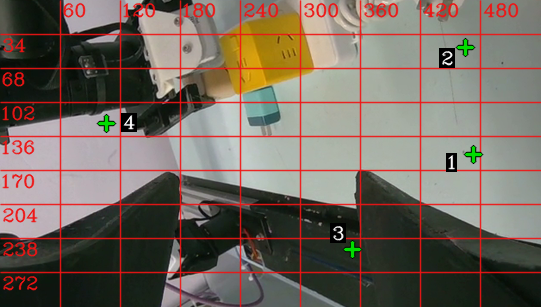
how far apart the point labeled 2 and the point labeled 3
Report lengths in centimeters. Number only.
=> 27.1
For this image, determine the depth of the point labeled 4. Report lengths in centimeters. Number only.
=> 83.4
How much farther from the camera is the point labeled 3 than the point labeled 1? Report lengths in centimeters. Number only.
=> 16.1
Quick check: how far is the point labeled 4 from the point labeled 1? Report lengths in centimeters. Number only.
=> 76.4
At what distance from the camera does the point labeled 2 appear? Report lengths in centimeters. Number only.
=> 26.5
